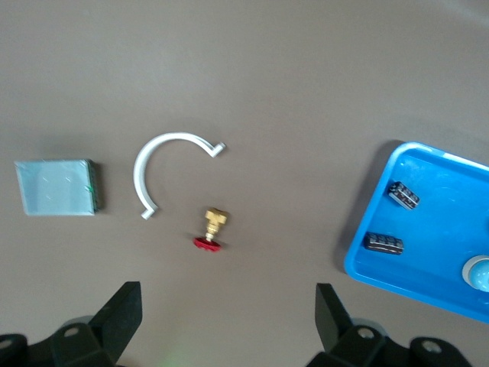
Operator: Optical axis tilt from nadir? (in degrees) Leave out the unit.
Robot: 11
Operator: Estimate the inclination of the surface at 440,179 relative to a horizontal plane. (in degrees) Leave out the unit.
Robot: 0
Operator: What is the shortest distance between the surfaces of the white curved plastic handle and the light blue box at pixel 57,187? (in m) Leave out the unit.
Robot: 0.070
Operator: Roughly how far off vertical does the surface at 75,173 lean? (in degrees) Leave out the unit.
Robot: 89
